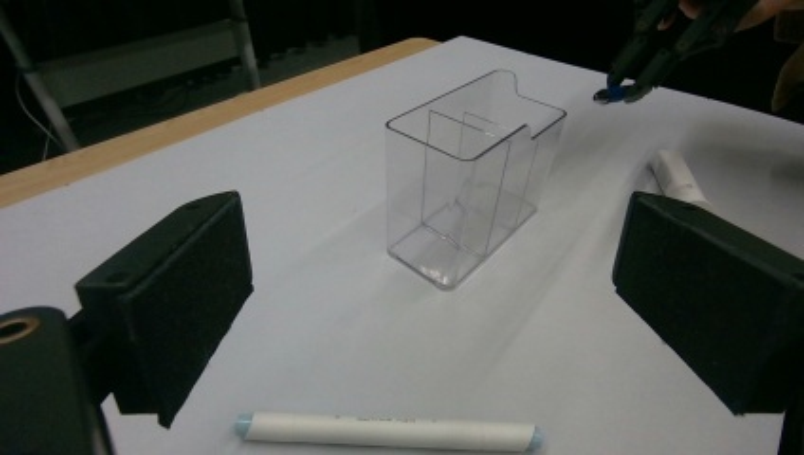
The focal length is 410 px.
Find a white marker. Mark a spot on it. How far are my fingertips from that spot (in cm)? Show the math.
Where the fingertips would meet: pixel (438, 235), depth ≈ 11.2 cm
White marker: pixel (414, 433), depth ≈ 19.7 cm
Ahead = object depth − fingertip depth = 19.7 − 11.2 = 8.5 cm
Right of the fingertips ≈ -0.4 cm
Down from the fingertips ≈ 9.7 cm
Distance = √(ahead² + right² + down²) = √(8.5² + (-0.4)² + 9.7²) = 12.9 cm
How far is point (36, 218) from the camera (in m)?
0.326
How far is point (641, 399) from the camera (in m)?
0.222
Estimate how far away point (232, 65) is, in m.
2.143
